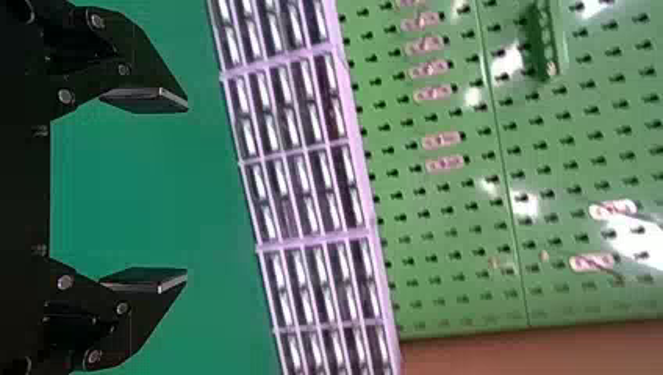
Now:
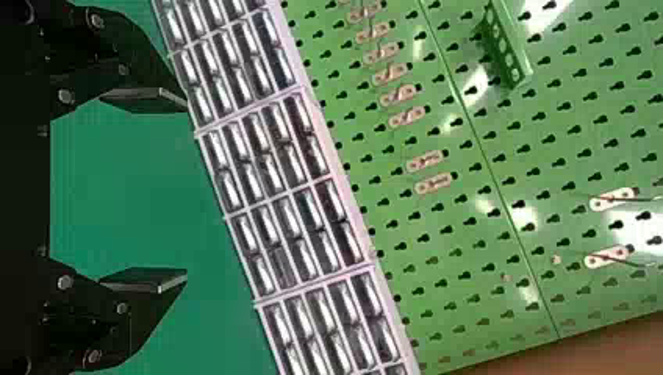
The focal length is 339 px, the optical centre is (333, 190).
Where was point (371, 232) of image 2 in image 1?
[375, 199]
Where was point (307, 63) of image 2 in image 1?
[343, 18]
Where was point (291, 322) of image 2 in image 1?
[288, 271]
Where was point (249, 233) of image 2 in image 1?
[260, 182]
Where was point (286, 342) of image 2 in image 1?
[281, 288]
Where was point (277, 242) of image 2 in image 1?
[286, 196]
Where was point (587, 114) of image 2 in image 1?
[612, 121]
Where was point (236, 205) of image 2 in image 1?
[252, 153]
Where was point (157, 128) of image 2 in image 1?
[185, 66]
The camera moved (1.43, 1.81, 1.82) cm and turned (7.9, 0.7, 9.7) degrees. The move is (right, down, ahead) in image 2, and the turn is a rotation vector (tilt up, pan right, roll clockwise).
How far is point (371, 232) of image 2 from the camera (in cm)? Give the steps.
Same point in image 1: (375, 199)
Lens distortion: small
Without the rotation = (375, 199) rotated by (-7.9, -0.7, -9.7) degrees = (376, 239)
Shift in y = 239 - 232 = 7 px, too small to triangulate
Estimated depth ~ 72.6 cm
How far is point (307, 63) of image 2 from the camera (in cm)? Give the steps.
Same point in image 1: (343, 18)
Lens distortion: small
Without the rotation = (343, 18) rotated by (-7.9, -0.7, -9.7) degrees = (315, 74)
Shift in y = 74 - 63 = 11 px
Pixels from centre = 74 - 190 = -116 px
Depth = (focal length * move down - pixels from centre * move ahead) / shift = (339 * 1.81 - (-116) * 1.82) / 11 = (613.59 - (-211.12)) / 11 = 824.71 / 11 = 75.0 cm
